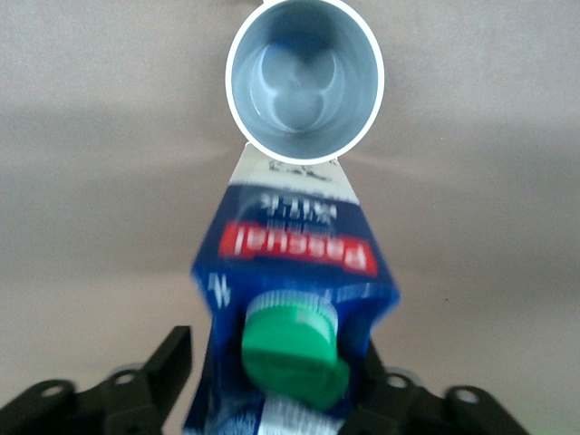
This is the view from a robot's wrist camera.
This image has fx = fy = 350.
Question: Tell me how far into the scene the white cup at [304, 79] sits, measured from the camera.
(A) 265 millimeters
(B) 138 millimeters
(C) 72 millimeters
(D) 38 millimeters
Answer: (A) 265 millimeters

